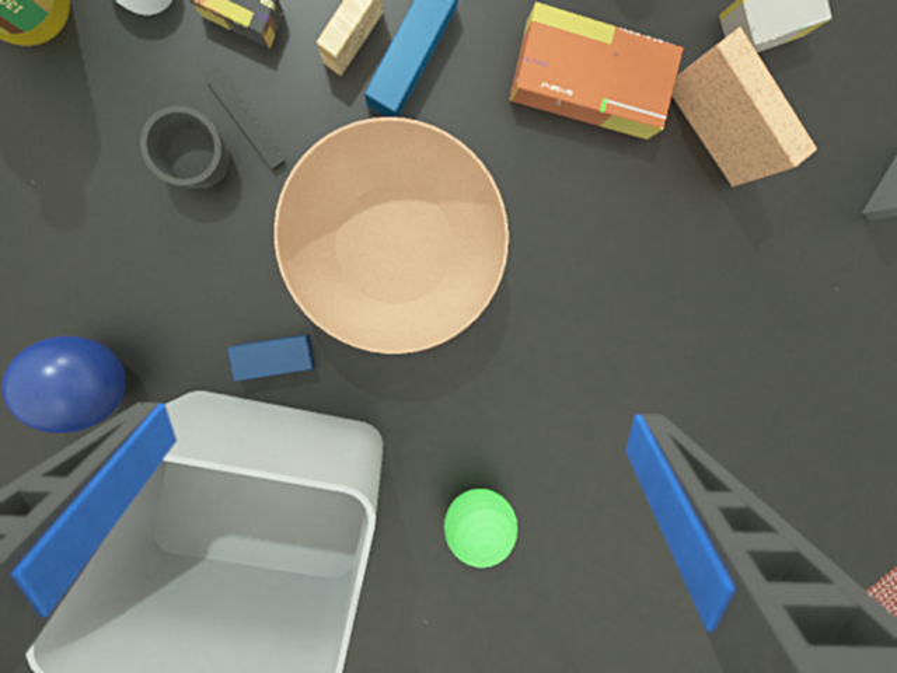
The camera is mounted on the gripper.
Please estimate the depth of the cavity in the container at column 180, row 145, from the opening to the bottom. 2.4 centimetres
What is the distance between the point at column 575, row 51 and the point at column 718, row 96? 10.9 centimetres
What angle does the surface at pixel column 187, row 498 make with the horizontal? 0 degrees
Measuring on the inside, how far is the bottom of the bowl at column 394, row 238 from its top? 5.4 centimetres
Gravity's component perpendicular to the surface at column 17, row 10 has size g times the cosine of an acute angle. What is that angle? 90 degrees
